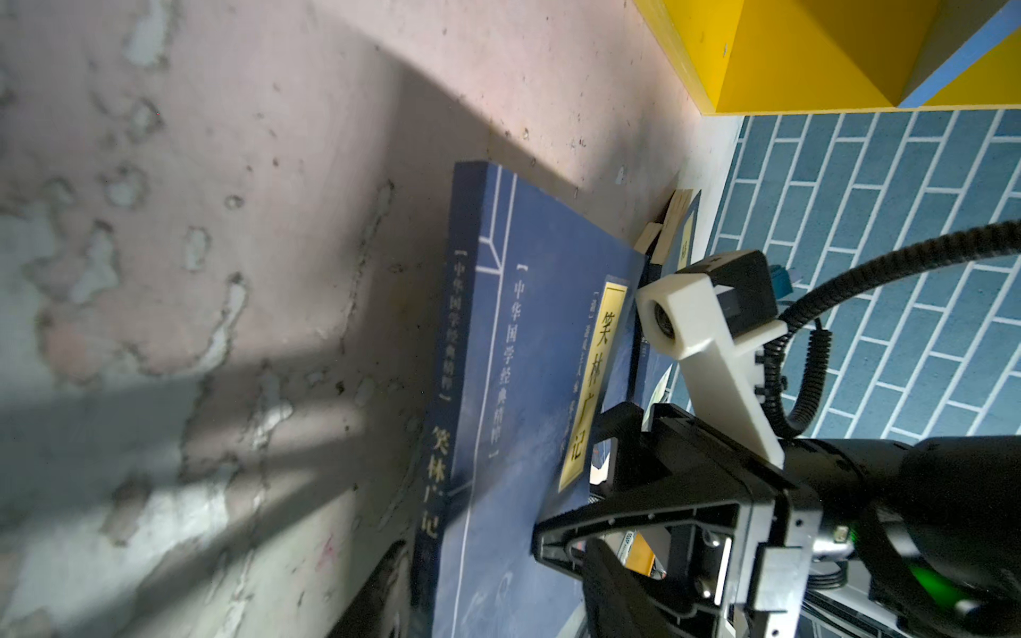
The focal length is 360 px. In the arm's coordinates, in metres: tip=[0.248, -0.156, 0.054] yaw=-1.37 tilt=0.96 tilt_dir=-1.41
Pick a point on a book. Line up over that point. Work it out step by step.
Book: pixel (540, 284)
Where the gripper would land: (386, 481)
Gap right in the picture ≈ 0.035 m
Gap up in the picture ≈ 0.057 m
Picture right, in the arm's axes = (cos(yaw), sin(yaw)) = (cos(-1.37), sin(-1.37)) = (0.199, -0.980)
Picture up, in the arm's axes = (-sin(yaw), cos(yaw)) = (0.980, 0.199)
Move = gap right × picture right + gap up × picture up = 0.035 × (0.199, -0.980) + 0.057 × (0.980, 0.199) = (0.063, -0.023) m
Target = tip + move = (0.248, -0.156) + (0.063, -0.023) = (0.311, -0.179) m
Distance to move = √(0.063² + (-0.023)²) = 0.067 m
Already lined up (within 0.02 m)? 0.067 ≥ 0.02, so no
